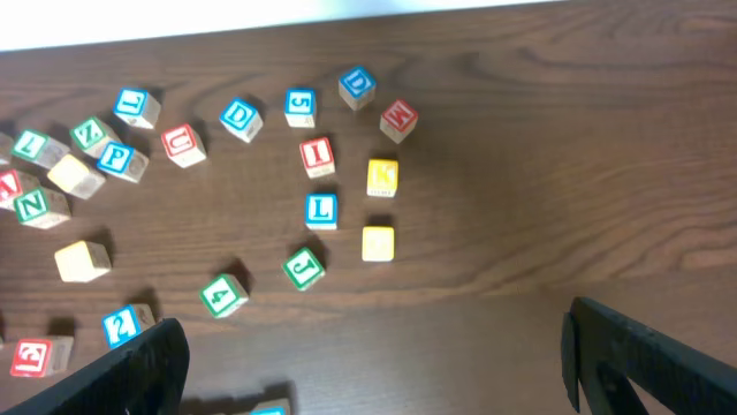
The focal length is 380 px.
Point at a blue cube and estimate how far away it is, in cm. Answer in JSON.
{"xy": [320, 203], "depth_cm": 37.4}
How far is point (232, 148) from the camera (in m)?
0.419
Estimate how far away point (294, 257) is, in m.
0.362
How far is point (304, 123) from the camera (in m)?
0.413
